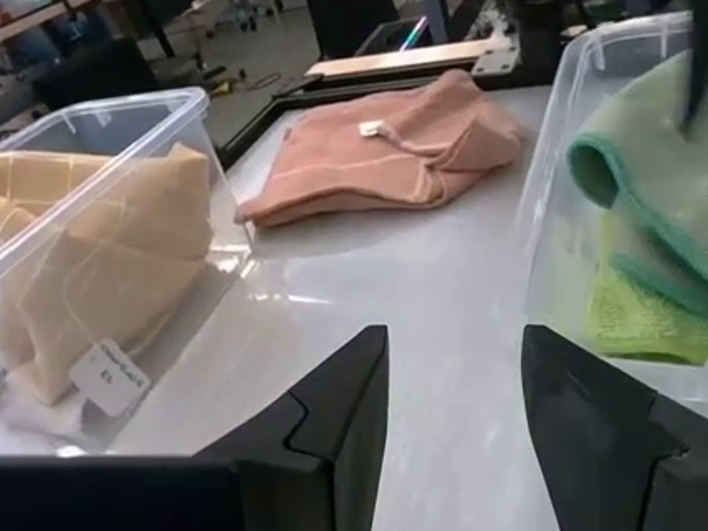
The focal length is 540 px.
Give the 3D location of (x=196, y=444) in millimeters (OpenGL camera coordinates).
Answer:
(-101, -115, -360)

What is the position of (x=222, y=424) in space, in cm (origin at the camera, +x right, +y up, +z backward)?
(-8.6, -10.5, -36.6)

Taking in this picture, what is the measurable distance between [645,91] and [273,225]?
0.39 m

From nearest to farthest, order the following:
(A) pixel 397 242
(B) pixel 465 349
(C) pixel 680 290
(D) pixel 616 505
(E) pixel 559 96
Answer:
(D) pixel 616 505 < (C) pixel 680 290 < (E) pixel 559 96 < (B) pixel 465 349 < (A) pixel 397 242

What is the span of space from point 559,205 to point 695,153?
5.4cm

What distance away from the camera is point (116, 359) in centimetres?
39.2

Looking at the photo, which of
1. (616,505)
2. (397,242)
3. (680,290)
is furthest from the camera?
(397,242)

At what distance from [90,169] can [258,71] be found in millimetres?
3909

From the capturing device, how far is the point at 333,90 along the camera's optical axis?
0.76m

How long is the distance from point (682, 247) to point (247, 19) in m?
5.57

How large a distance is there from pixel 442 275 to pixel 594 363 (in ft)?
1.07

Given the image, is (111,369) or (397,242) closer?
(111,369)

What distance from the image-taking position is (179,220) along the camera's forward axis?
0.42 metres

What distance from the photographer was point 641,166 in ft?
0.64

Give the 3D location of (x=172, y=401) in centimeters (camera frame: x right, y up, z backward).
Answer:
(-12.8, -9.7, -39.9)

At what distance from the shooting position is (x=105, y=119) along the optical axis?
0.49 metres

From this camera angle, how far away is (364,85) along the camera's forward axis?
737 millimetres

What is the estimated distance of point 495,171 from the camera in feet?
1.61

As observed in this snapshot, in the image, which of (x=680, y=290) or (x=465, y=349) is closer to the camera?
(x=680, y=290)

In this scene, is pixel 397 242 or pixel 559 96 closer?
pixel 559 96

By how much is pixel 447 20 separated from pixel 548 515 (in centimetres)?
176.3

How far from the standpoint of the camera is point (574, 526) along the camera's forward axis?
7.7 cm

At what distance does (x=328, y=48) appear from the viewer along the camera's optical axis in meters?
3.56
